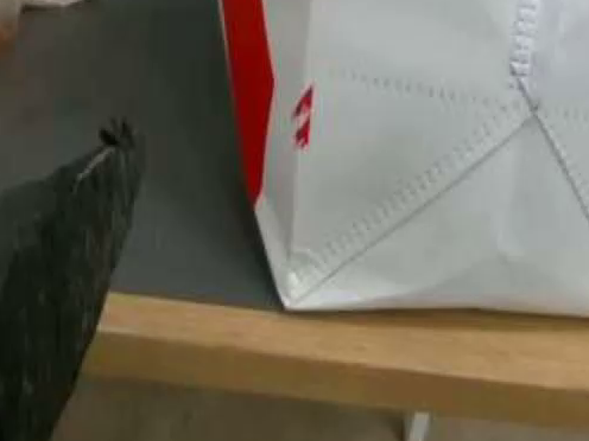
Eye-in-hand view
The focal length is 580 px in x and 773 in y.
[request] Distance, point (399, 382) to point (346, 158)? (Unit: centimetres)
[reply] As the crow flies, point (399, 382) to point (346, 158) is 8.9 cm.
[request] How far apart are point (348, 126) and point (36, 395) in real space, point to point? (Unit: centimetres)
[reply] The actual distance between point (348, 126) and point (36, 395) is close to 19.2 cm.
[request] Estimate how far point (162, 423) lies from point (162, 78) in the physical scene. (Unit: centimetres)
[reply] Measured in 3D, the distance from point (162, 78) to point (162, 423) is 84.6 cm.
